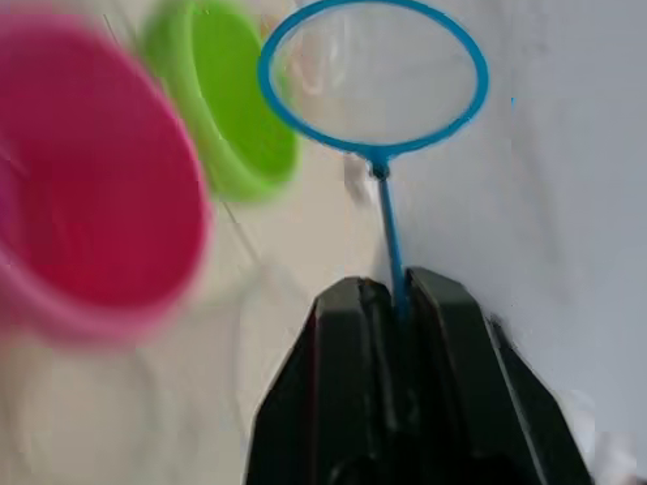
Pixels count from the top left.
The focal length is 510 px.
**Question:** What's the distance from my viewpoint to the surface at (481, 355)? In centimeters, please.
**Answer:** 6.3

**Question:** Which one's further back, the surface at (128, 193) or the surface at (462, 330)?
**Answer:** surface at (128, 193)

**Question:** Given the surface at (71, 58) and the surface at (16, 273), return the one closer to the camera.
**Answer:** surface at (16, 273)

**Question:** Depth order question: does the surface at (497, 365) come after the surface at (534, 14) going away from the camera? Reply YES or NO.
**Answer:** NO

